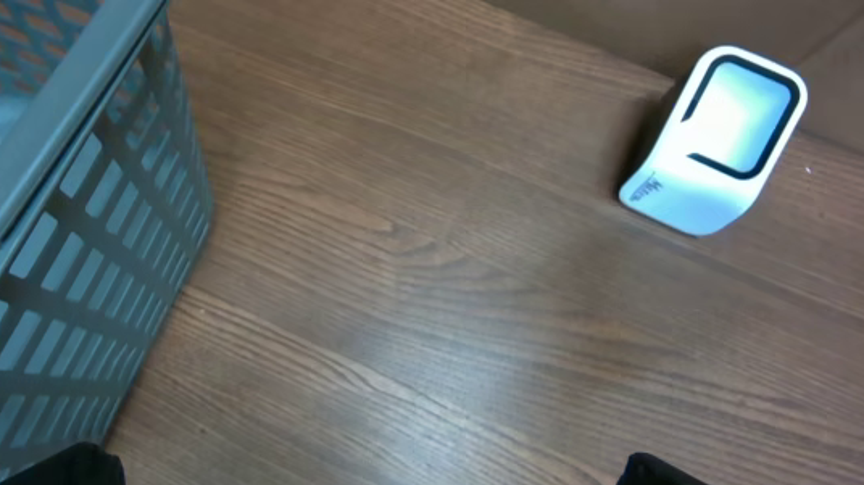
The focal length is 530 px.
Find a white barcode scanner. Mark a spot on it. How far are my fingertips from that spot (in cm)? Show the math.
Where the fingertips would meet: pixel (359, 477), depth ~ 9.5 cm
White barcode scanner: pixel (737, 105), depth ~ 40.8 cm
Ahead = object depth - fingertip depth = 40.8 - 9.5 = 31.3 cm
Right of the fingertips ~ 29.4 cm
Down from the fingertips ~ -18.1 cm
Straight-line distance = sqrt(ahead**2 + right**2 + down**2) = sqrt(31.3**2 + 29.4**2 + (-18.1)**2) = 46.6 cm
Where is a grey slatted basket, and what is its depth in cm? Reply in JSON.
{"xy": [31, 200], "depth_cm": 16.2}
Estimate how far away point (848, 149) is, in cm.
49.3
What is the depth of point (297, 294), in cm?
43.6
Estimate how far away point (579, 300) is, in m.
0.45
